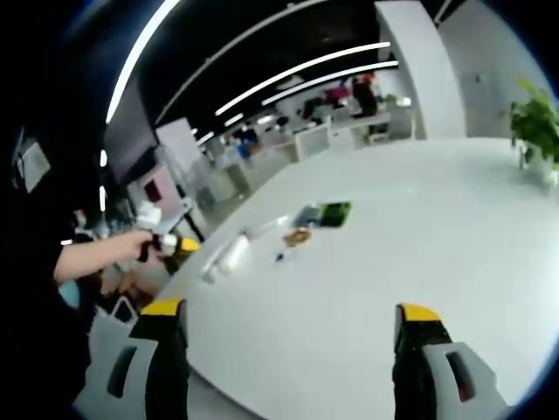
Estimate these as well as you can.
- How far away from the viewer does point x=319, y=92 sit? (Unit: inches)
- Point x=319, y=92 sits about 151.3 inches away.
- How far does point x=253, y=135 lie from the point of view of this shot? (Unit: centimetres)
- Point x=253, y=135 sits about 452.6 centimetres away.
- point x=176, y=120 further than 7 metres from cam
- nope
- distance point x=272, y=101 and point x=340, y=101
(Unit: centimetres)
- Straight line: 174.2 centimetres.
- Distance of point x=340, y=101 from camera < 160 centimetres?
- nope
